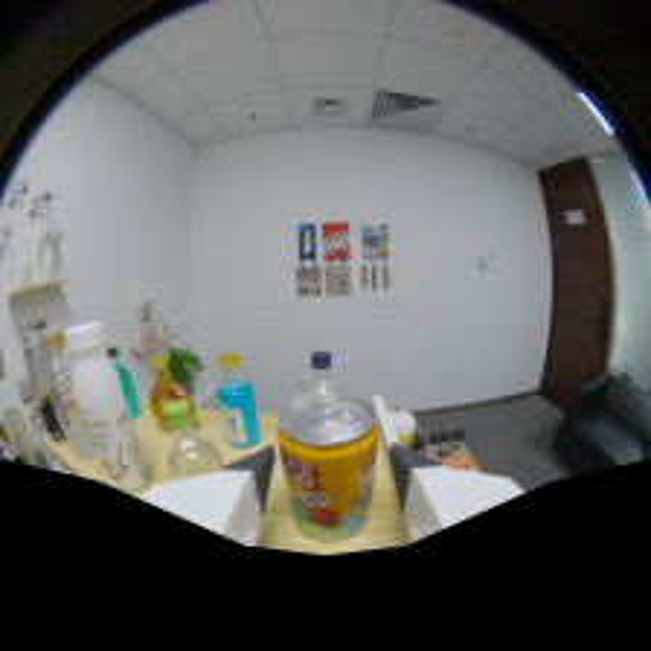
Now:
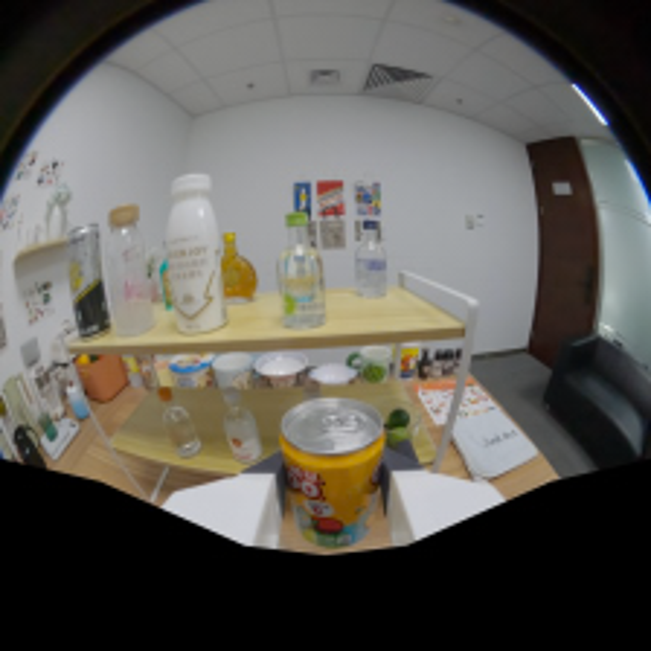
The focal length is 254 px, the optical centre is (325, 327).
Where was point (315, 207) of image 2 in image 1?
[320, 251]
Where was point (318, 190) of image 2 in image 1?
[323, 233]
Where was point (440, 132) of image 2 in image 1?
[450, 165]
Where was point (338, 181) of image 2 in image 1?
[344, 223]
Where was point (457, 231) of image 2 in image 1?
[469, 273]
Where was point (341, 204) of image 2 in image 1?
[347, 249]
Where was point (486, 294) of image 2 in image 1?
[498, 339]
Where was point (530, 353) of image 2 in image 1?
[541, 394]
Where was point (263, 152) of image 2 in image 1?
[267, 190]
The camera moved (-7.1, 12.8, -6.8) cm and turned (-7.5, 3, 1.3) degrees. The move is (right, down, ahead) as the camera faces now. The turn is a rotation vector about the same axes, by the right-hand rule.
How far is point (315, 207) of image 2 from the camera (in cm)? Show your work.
Same point in image 1: (320, 251)
Lens distortion: too large to triangulate
Depth by eye ≈ 182.0 cm
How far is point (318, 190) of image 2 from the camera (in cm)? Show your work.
Same point in image 1: (323, 233)
Lens distortion: too large to triangulate
Depth by eye ≈ 177.3 cm
